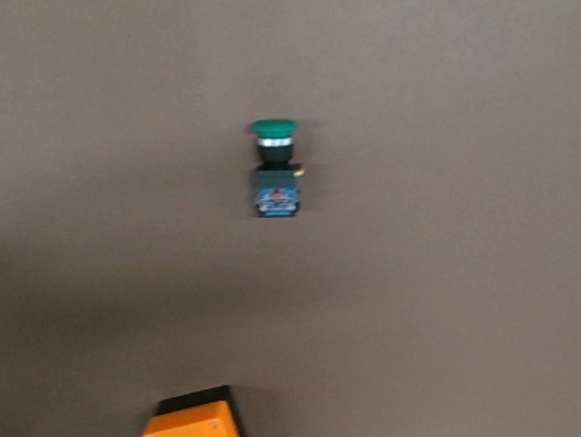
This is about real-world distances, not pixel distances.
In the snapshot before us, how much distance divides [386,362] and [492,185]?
194 millimetres

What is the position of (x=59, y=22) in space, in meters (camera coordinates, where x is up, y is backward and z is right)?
(0.155, -0.526, -0.183)

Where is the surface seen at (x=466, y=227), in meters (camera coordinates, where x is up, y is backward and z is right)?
(-0.008, -0.540, 0.159)

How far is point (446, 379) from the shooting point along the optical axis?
0.57m

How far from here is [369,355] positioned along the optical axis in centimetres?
57.4

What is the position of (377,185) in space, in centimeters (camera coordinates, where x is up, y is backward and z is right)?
(2.9, -53.7, 7.7)

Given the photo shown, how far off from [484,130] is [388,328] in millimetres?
201

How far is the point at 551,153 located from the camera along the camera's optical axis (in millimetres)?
520

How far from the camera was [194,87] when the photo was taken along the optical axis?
1.739 ft

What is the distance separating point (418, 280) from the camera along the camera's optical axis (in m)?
0.55

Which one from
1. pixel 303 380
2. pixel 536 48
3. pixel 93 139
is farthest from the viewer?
pixel 303 380

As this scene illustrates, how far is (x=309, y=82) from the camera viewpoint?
52.3 centimetres

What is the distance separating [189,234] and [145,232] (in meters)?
0.04

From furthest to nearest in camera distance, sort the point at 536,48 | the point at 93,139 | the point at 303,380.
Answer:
1. the point at 303,380
2. the point at 93,139
3. the point at 536,48

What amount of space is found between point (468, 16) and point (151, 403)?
1.492 ft

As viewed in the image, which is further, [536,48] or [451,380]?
[451,380]

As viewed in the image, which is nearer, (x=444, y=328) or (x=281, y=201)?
(x=281, y=201)

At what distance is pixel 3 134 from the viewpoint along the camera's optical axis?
0.55 metres

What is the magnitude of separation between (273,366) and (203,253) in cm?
12.8

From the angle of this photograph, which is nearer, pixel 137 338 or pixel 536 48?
pixel 536 48

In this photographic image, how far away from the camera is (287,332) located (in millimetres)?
573

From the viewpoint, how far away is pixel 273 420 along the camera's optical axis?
1.952 feet

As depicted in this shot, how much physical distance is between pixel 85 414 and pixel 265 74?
36.7 centimetres
